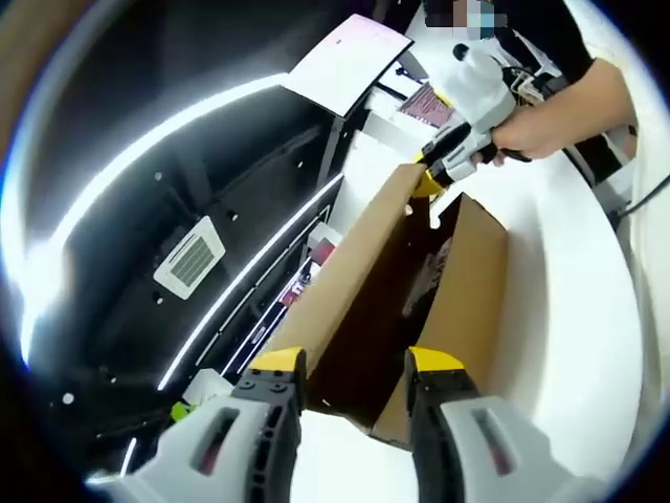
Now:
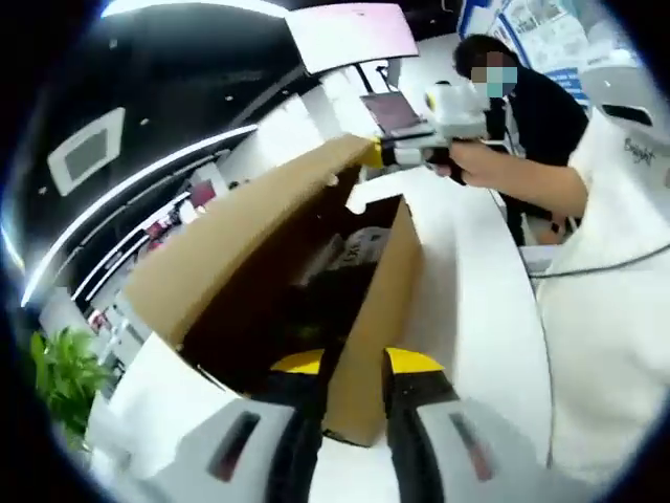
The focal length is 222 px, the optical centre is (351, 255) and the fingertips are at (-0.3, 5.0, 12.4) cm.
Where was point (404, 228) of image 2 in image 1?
[475, 224]
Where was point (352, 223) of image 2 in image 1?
[437, 239]
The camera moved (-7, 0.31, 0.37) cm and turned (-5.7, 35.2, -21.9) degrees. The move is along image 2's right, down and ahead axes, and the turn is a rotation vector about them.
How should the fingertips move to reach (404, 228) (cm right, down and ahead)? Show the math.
Same point in image 1: (475, 224)
Lens distortion: too large to triangulate
Depth ~ 26.7 cm
Right of the camera ~ 6.6 cm
Down from the camera ~ -3.2 cm
Offset = (right, down, depth) - fingertips = (6.6, -3.2, 26.7) - (-0.3, 5.0, 12.4) = (6.9, -8.2, 14.3) cm
Between the fingers? no
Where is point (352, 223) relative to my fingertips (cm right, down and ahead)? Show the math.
Same point in image 1: (437, 239)
Lens distortion: too large to triangulate
Depth ~ 34.9 cm
Right of the camera = (x - centre x) * depth / focal length = (352 - 351) * 34.9 / 222 = 0.2 cm
Down from the camera = (y - centre y) * depth / focal length = (223 - 255) * 34.9 / 222 = -5.0 cm
Offset = (right, down, depth) - fingertips = (0.2, -5.0, 34.9) - (-0.3, 5.0, 12.4) = (0.5, -10.0, 22.5) cm
Between the fingers? no
